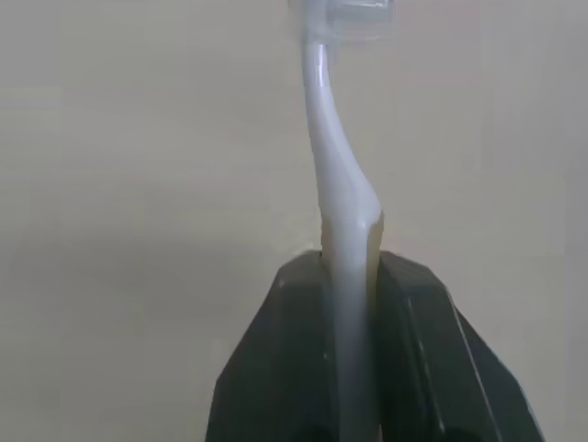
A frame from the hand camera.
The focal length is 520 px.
What depth does the camera see the surface at (304,361) at (cm)? About 6.1 centimetres from the camera.
What depth does the camera see the surface at (388,436) at (cm)? About 6.7 centimetres from the camera.
What depth does the camera see the surface at (389,421) at (cm)? About 6.7 centimetres from the camera.
What depth does the camera see the surface at (295,332) at (cm)? About 6.4 centimetres from the camera.
What depth does the camera see the surface at (311,0) at (cm)? About 11.3 centimetres from the camera.
What depth does the camera see the surface at (329,176) at (cm)? About 9.7 centimetres from the camera.
Estimate the real-world distance between the surface at (304,361) and the surface at (343,230). I need it in cm. 3.3 centimetres
